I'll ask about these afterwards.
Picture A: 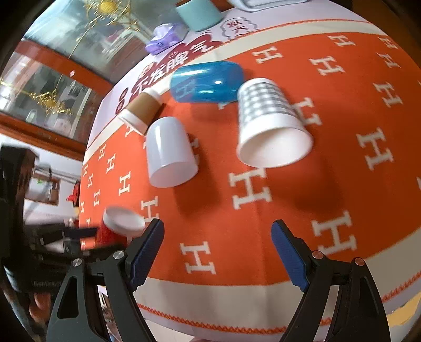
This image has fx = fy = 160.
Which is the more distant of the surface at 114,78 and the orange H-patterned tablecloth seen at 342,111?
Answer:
surface at 114,78
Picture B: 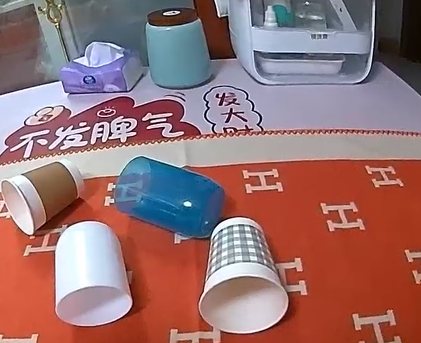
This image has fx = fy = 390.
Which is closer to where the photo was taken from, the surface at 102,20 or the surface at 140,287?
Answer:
surface at 140,287
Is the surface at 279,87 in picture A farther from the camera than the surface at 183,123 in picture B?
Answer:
no
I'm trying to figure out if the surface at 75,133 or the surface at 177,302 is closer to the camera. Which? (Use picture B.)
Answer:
surface at 177,302
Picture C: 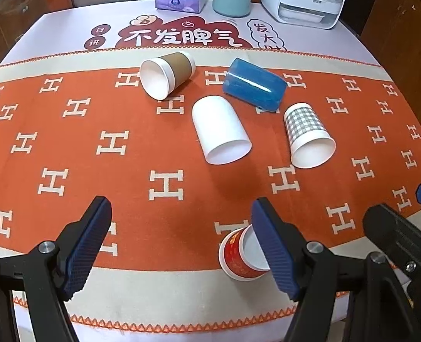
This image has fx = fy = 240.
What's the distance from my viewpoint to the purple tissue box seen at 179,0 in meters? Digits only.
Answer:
0.544
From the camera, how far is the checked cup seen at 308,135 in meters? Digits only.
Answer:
0.320
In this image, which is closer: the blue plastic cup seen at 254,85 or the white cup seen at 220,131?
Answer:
white cup
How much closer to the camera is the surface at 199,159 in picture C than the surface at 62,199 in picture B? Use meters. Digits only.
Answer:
0.083
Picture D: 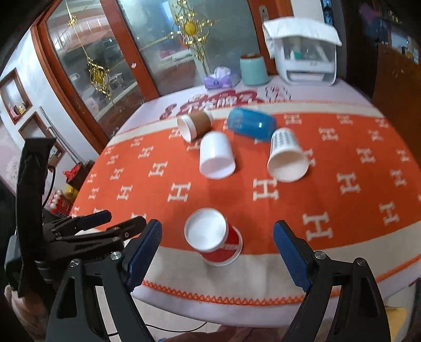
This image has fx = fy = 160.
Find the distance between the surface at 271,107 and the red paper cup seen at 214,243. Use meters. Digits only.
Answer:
0.447
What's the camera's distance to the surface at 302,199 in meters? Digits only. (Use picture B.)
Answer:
0.471
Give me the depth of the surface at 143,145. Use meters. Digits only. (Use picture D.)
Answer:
0.508
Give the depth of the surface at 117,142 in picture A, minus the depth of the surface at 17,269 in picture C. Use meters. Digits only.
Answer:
0.317
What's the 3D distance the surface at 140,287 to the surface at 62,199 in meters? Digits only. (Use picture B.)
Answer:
0.152
